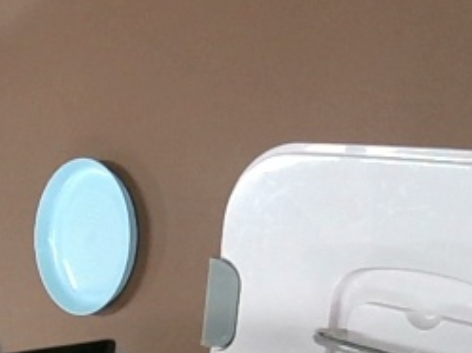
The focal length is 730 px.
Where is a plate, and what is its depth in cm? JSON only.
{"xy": [87, 233], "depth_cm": 85.5}
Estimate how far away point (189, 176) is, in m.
0.762
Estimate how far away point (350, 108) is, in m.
0.631
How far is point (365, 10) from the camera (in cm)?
62.4
